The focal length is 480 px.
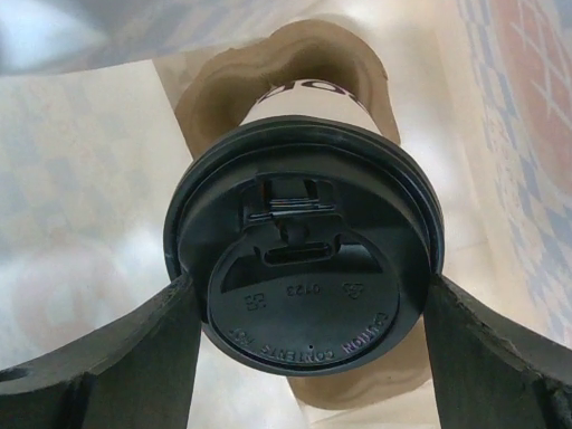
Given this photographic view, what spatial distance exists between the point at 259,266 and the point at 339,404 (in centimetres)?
23.9

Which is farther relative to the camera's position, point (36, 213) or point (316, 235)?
point (36, 213)

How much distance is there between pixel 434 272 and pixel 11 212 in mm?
207

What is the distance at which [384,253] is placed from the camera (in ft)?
0.44

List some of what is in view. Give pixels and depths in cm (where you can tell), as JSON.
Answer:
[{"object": "brown cardboard holder", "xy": [217, 93]}, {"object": "black lid", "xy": [301, 327], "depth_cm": 14.8}, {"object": "coffee", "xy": [301, 177], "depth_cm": 12.7}]

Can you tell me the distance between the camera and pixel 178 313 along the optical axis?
0.12 metres

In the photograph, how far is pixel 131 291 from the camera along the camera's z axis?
0.27 meters

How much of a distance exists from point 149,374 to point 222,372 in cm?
21.2

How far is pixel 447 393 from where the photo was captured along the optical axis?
0.11 metres

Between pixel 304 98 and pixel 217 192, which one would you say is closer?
pixel 217 192

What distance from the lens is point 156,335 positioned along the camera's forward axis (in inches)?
3.96

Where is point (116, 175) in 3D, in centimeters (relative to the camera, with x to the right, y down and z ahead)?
(-9.0, -2.0, 26.6)

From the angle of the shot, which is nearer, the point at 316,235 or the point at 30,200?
the point at 316,235

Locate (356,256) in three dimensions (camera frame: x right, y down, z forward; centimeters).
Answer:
(2.0, 1.2, 13.6)

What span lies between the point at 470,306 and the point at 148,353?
0.07 meters

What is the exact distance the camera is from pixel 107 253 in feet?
0.87

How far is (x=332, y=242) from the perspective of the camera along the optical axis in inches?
5.30

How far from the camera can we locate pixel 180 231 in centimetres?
14.0
